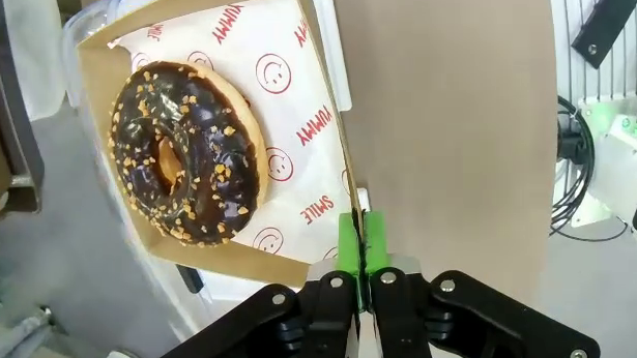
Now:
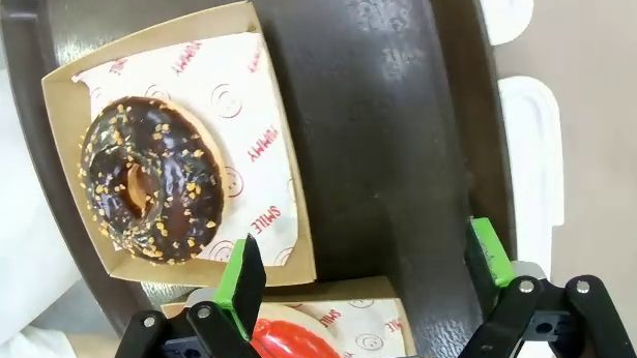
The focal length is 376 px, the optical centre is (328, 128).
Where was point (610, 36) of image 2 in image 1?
out of view
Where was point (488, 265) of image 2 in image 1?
on the gripper
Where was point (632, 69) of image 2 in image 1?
out of view
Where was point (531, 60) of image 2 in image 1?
out of view
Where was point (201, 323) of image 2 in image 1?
on the gripper
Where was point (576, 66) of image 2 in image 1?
out of view
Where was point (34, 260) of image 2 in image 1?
out of view
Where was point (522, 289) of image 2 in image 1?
on the gripper
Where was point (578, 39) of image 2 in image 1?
out of view
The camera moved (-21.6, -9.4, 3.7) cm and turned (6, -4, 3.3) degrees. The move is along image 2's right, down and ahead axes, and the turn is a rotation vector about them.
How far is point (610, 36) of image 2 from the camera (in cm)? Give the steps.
In image 1: out of view, so can't triangulate
Depth by eye ≈ 32.8 cm
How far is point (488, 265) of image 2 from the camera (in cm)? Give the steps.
In image 1: it moves with the camera, so can't triangulate
Depth by eye ≈ 10.6 cm
